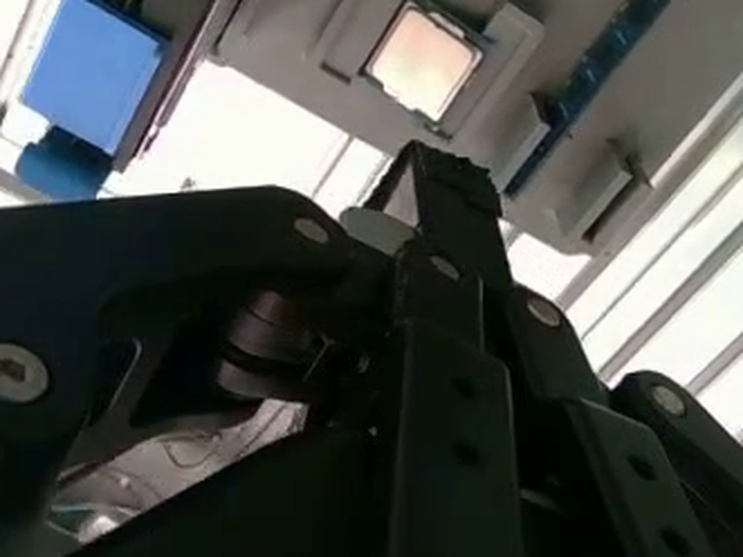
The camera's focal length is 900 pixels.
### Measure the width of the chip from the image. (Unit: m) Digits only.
0.031

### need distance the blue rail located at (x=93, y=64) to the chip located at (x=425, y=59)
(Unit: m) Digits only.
0.164

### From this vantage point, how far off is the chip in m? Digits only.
0.312

